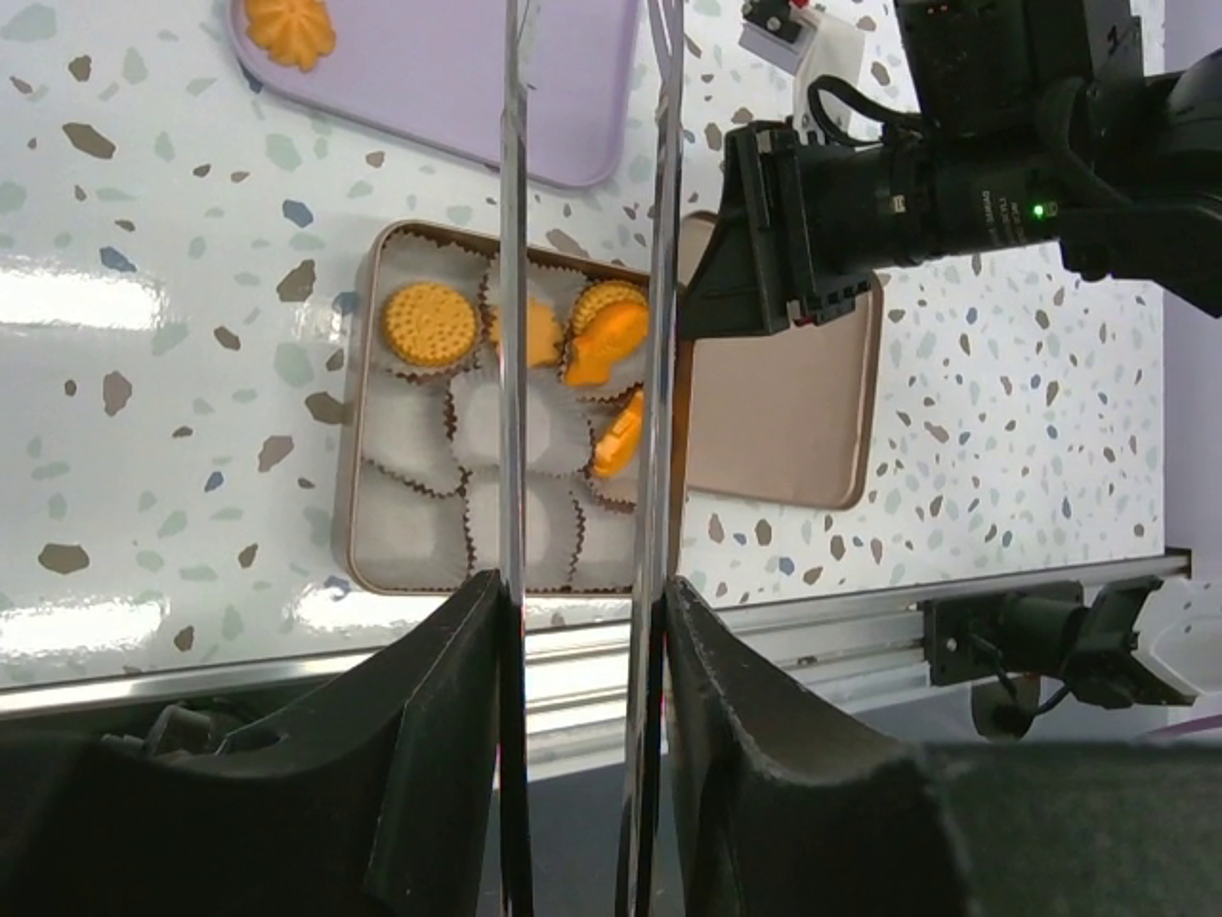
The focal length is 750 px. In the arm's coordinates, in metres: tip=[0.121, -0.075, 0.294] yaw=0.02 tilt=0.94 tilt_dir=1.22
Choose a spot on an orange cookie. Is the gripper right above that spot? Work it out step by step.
Orange cookie: pixel (430, 325)
Going straight down, the gripper lands at: (370, 513)
Offset right in the picture ≈ 0.028 m
Offset up in the picture ≈ 0.101 m
Picture right, in the arm's axes = (cos(yaw), sin(yaw)) = (cos(0.02), sin(0.02)) = (1.000, 0.020)
Picture up, in the arm's axes = (-sin(yaw), cos(yaw)) = (-0.020, 1.000)
Move = offset right × picture right + offset up × picture up = 0.028 × (1.000, 0.020) + 0.101 × (-0.020, 1.000) = (0.026, 0.102) m
Goal = tip + move = (0.121, -0.075) + (0.026, 0.102) = (0.147, 0.027) m
Distance to move = √(0.026² + 0.102²) = 0.105 m
Lined up (within 0.02 m)? 0.105 ≥ 0.02, so no
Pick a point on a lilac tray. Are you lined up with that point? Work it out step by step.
Lilac tray: pixel (413, 67)
Going straight down, the gripper lands at: (370, 513)
Offset right in the picture ≈ 0.021 m
Offset up in the picture ≈ 0.248 m
Picture right, in the arm's axes = (cos(yaw), sin(yaw)) = (cos(0.02), sin(0.02)) = (1.000, 0.020)
Picture up, in the arm's axes = (-sin(yaw), cos(yaw)) = (-0.020, 1.000)
Move = offset right × picture right + offset up × picture up = 0.021 × (1.000, 0.020) + 0.248 × (-0.020, 1.000) = (0.016, 0.248) m
Goal = tip + move = (0.121, -0.075) + (0.016, 0.248) = (0.137, 0.173) m
Distance to move = √(0.016² + 0.248²) = 0.249 m
Lined up (within 0.02 m)? 0.249 ≥ 0.02, so no
